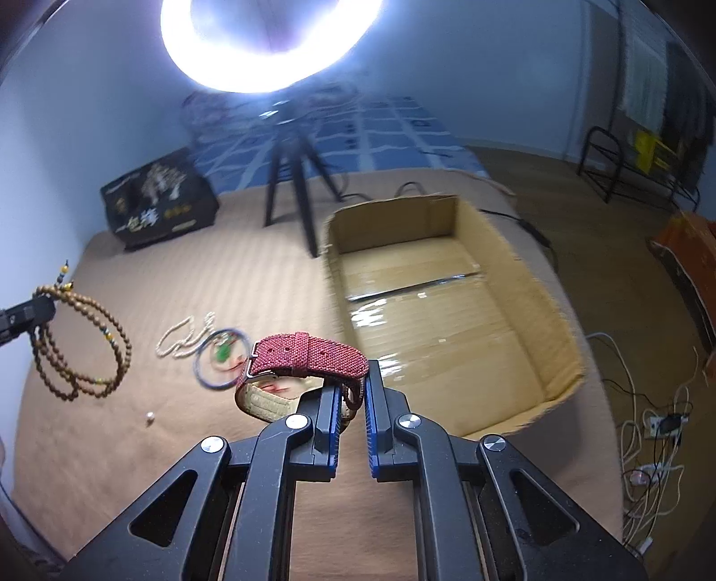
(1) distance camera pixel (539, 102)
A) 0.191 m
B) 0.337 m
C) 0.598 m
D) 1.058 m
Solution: D
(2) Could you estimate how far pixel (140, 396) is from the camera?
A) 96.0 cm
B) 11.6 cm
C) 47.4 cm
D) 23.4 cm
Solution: D
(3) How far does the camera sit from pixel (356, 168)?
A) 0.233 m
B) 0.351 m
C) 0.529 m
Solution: C
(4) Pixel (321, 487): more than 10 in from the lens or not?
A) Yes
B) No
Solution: B
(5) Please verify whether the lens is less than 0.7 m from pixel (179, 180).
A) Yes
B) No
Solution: A
